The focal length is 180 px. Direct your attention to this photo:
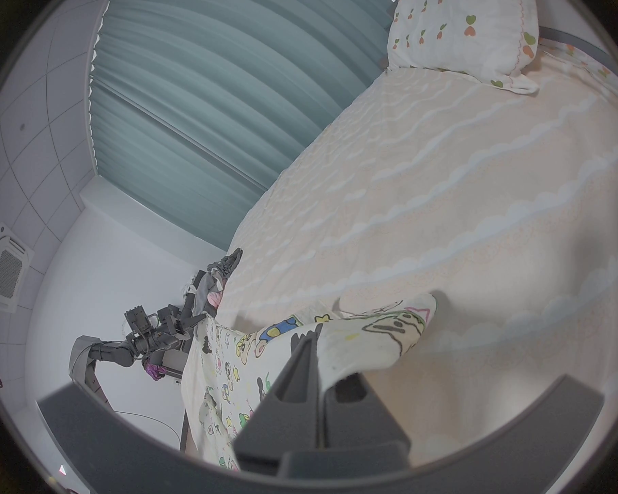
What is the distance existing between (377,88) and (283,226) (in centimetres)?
61.1

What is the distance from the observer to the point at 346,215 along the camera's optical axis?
0.916ft

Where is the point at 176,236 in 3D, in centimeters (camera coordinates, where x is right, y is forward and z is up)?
(-198.2, 227.4, 14.3)

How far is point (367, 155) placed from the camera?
1.022 feet

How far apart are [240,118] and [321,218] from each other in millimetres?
1260

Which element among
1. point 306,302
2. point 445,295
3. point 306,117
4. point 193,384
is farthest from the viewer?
point 306,117

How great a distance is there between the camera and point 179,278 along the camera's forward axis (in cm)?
230.2

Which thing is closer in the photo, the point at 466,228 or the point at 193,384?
the point at 466,228

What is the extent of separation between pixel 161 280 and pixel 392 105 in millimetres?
3066

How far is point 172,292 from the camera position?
2.203 meters

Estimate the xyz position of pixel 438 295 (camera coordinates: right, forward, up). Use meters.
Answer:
(0.105, 0.120, -0.040)

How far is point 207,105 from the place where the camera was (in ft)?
3.202

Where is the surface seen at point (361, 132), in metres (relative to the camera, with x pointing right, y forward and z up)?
(0.135, 0.391, 0.293)

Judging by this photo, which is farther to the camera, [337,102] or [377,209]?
[337,102]

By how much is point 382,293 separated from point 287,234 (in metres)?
0.327

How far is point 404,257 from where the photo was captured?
164 mm

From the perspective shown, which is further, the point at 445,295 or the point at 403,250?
the point at 403,250

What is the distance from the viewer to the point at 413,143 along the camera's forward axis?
21.7 cm

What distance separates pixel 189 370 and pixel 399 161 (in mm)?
1238

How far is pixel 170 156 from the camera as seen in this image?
1343mm

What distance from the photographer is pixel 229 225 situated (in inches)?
84.40

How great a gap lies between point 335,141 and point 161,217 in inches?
111.33

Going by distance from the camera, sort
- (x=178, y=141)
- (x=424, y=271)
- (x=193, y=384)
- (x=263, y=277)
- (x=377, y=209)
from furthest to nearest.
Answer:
(x=178, y=141), (x=193, y=384), (x=263, y=277), (x=377, y=209), (x=424, y=271)
